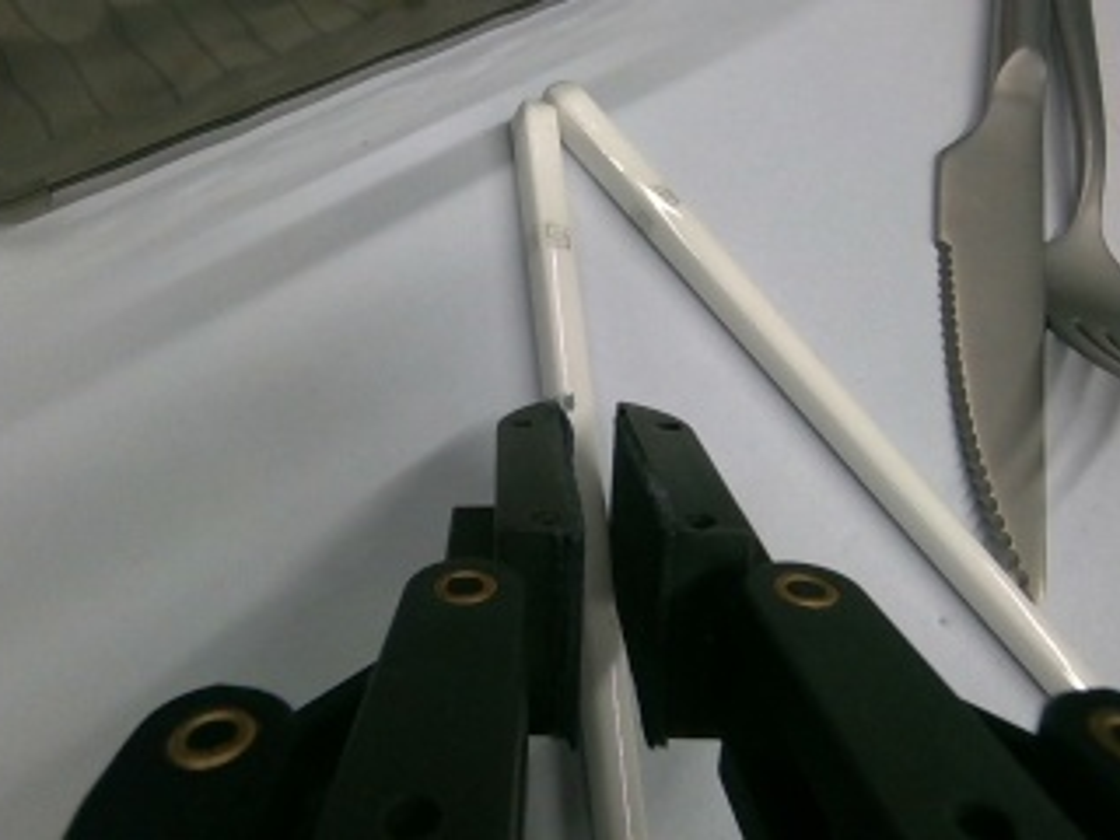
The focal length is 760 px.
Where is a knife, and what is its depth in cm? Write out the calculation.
Pixel: (992, 306)
Opposite edges: (942, 300), (1044, 301)
Span in pixels = sqrt((1044 - 942)^2 + (301 - 300)^2) = 102 px
True span ≈ 2.0 cm
Depth = focal length * true span / span in pixels = 760 * 2.0 / 102 = 14.9 cm
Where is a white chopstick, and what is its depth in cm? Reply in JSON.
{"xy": [677, 236], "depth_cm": 14.1}
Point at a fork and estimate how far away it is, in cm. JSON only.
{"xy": [1097, 320], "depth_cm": 14.6}
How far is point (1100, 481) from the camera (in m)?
0.134
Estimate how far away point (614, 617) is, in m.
0.092
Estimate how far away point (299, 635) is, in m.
0.103
